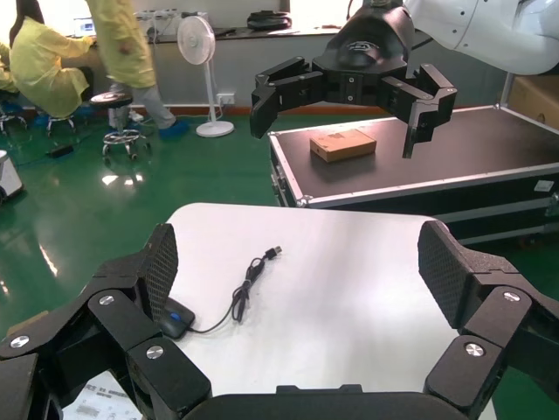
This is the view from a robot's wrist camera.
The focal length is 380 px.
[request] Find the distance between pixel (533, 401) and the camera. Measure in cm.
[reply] about 124.9 cm
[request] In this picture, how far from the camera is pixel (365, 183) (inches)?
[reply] about 56.3 in
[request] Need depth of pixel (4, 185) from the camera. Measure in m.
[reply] about 2.428 m
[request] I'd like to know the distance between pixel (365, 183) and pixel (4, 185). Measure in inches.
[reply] about 92.1 in
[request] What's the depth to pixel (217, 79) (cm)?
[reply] about 356.2 cm
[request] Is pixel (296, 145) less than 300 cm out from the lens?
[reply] yes
